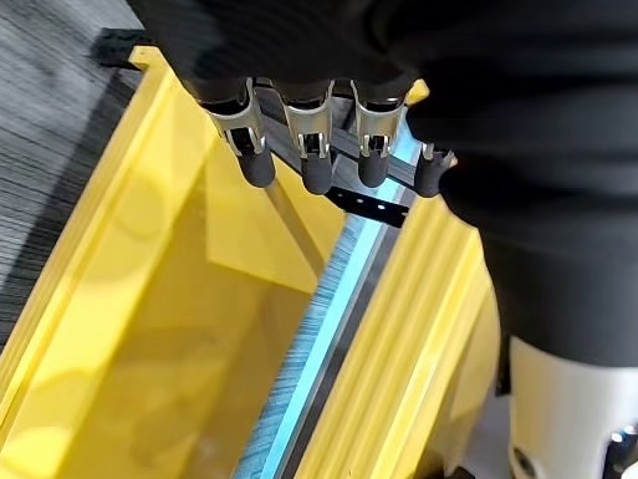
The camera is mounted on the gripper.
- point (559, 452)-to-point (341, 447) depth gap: 14.0 cm
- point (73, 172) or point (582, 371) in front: Point (582, 371)
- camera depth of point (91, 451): 44.9 cm
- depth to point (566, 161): 4.8 cm
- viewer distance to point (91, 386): 43.6 cm
